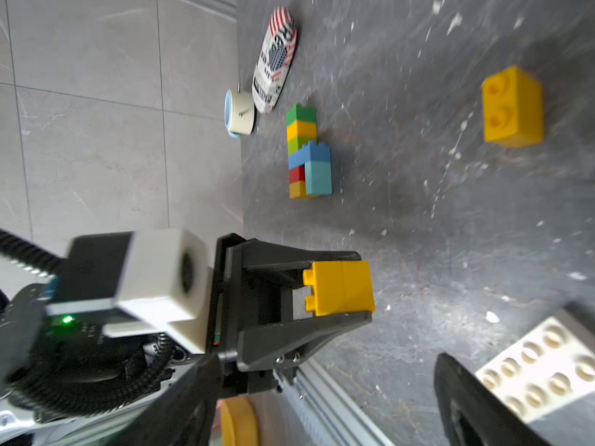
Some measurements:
For this image, determine the depth of the yellow brick. -> Roughly 16.2 cm
How wide does the hand have to open to take the yellow brick? -> Roughly 4.1 cm
